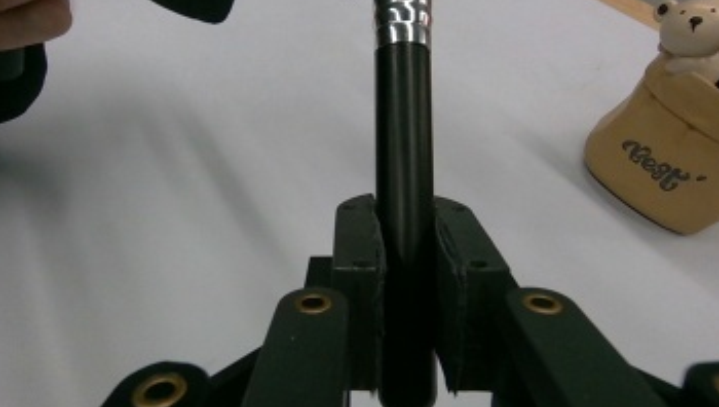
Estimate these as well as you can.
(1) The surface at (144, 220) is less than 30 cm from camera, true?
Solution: Yes
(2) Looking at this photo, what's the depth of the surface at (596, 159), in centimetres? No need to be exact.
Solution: 25 cm
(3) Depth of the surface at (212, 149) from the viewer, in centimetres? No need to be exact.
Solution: 25 cm
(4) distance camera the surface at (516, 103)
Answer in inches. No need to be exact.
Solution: 12 in
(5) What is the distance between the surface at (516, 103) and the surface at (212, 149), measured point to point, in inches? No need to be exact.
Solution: 8 in
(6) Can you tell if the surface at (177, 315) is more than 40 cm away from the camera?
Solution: No
